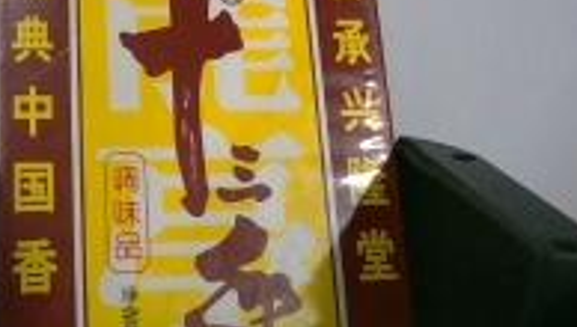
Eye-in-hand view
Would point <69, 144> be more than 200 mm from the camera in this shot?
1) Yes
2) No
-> 2)
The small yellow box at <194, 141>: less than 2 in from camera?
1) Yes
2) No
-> 2)
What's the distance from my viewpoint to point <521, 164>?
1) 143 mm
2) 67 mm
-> 1)
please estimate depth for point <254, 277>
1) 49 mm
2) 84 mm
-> 2)
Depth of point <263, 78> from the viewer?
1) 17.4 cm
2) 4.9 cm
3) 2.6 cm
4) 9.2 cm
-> 4)
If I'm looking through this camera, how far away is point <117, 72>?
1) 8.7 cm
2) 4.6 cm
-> 1)
